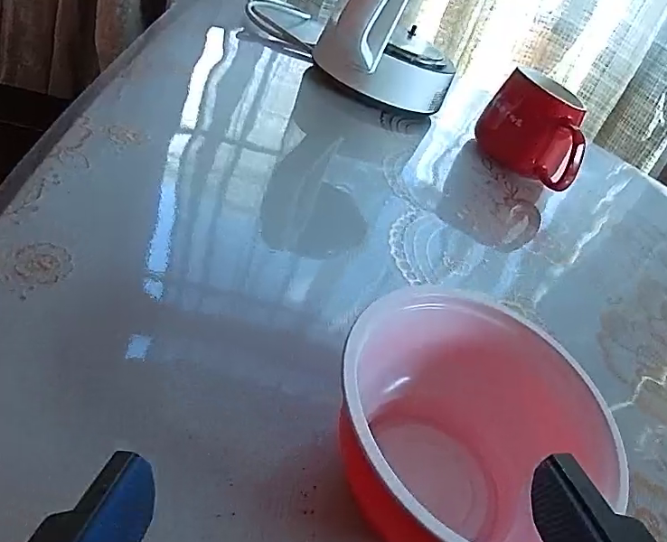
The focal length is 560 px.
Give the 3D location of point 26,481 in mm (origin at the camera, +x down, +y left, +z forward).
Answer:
(66, 99, 149)

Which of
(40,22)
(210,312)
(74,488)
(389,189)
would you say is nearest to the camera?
(74,488)

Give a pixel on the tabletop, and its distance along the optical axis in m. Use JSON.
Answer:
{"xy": [164, 305], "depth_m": 0.226}

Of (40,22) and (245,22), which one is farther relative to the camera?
(40,22)

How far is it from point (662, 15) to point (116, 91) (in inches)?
38.30

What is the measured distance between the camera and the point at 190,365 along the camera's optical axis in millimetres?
209

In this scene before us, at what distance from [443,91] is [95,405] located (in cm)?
41.3

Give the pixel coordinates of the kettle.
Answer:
[391,33]

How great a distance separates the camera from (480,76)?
92.9 centimetres

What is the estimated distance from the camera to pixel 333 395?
224 millimetres

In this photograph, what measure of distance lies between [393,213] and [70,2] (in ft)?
2.556

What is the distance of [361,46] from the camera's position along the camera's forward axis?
401 mm

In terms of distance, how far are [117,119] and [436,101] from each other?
0.939ft

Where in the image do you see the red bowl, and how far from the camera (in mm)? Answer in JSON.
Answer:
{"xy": [482, 442], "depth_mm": 222}

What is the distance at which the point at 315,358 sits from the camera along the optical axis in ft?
0.775

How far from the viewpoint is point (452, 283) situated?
0.318m

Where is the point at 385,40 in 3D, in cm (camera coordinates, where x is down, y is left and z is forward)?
(-19.1, -4.2, 42.8)

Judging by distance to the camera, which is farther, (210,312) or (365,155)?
(365,155)

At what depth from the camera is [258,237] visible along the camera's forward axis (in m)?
0.282

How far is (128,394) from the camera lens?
18.9cm
